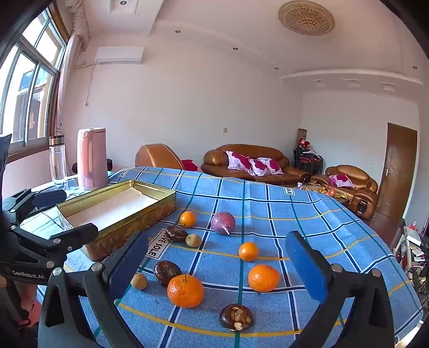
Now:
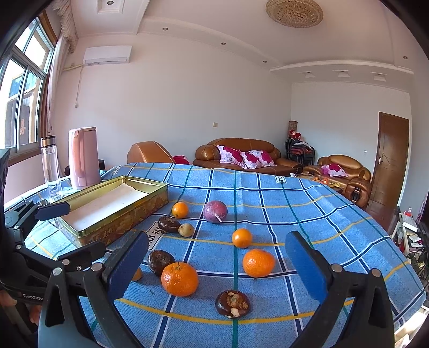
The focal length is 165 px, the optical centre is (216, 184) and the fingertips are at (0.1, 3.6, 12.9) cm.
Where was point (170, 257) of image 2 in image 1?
[176, 268]
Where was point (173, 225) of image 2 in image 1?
[180, 235]
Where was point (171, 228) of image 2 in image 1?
[178, 238]
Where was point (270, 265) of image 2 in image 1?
[274, 280]
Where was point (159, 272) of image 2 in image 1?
[166, 283]
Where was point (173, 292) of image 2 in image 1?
[178, 304]
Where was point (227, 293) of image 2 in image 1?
[231, 307]
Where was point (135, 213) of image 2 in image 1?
[142, 220]
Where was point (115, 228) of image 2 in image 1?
[122, 235]
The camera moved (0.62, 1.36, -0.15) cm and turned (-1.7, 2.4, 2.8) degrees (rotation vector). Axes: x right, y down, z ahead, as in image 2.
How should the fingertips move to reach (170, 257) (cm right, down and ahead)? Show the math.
Match in image 1: (176, 268)
Lens distortion: too large to triangulate
Estimated depth ≈ 20.9 cm
Right of the camera ≈ -6.5 cm
Down from the camera ≈ 10.3 cm
Offset = (right, down, depth) - fingertips = (-6.5, 10.3, 20.9) - (0.1, 3.6, 12.9) = (-6.6, 6.7, 8.0) cm
Is that point where the fingertips would close? no
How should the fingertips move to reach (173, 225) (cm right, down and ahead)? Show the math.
Match in image 1: (180, 235)
Lens distortion: small
Without the rotation = (180, 235) rotated by (1.7, -2.4, -2.8) degrees = (175, 232)
Disparity in y = 232 - 225 = 7 px, too small to triangulate
Estimated depth ≈ 29.0 cm
Right of the camera ≈ -8.0 cm
Down from the camera ≈ 7.7 cm
Offset = (right, down, depth) - fingertips = (-8.0, 7.7, 29.0) - (0.1, 3.6, 12.9) = (-8.1, 4.1, 16.1) cm
Is that point where the fingertips would close? no
